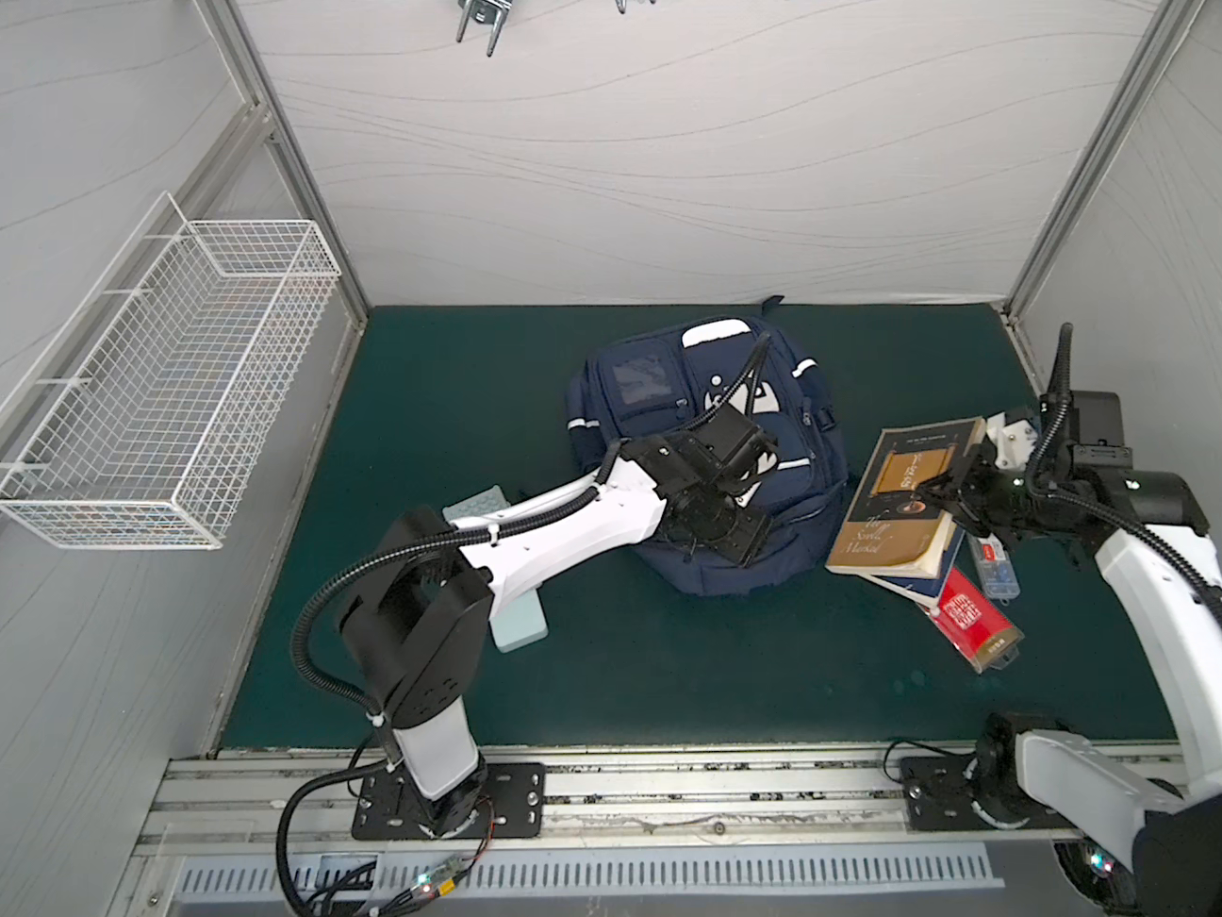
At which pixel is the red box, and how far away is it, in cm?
(982, 633), 86.1 cm
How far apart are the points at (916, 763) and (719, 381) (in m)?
0.55
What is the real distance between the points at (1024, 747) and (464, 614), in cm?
54.5
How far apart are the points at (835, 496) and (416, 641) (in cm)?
60.6
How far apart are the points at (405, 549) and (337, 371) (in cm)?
85.8
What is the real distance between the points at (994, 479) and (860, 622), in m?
0.32
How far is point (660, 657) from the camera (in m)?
0.85
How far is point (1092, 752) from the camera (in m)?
0.60
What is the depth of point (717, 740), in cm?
79.2
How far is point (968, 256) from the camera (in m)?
1.19
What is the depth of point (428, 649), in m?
0.45
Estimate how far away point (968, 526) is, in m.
0.72
